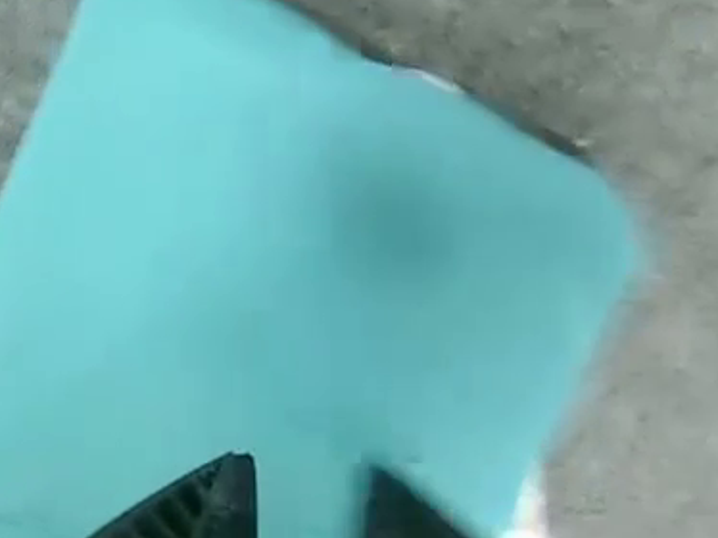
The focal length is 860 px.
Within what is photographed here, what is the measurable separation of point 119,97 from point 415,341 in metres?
0.089

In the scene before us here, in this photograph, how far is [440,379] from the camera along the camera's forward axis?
0.213 meters

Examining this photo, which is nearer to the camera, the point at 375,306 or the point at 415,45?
the point at 375,306

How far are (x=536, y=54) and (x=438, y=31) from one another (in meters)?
0.032

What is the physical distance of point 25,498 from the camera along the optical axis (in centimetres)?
19.1

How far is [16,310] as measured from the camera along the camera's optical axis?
191 mm

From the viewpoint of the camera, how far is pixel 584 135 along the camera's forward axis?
0.282m

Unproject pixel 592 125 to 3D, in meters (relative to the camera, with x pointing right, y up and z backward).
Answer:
(0.073, 0.045, -0.282)

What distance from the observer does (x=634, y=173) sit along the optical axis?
0.942 ft

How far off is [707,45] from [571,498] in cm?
15.3

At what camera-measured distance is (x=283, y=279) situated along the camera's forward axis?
20.4cm

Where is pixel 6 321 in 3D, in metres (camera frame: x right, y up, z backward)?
(-0.079, -0.012, -0.191)

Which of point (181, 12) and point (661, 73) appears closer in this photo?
point (181, 12)

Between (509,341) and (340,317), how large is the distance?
0.142 feet

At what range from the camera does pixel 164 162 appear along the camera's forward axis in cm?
19.7

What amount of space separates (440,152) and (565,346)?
0.058 m

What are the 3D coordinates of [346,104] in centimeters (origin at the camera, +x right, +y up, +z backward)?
(-0.3, 3.8, -20.6)

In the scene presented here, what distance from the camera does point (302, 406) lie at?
0.205 meters

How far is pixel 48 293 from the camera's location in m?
0.192
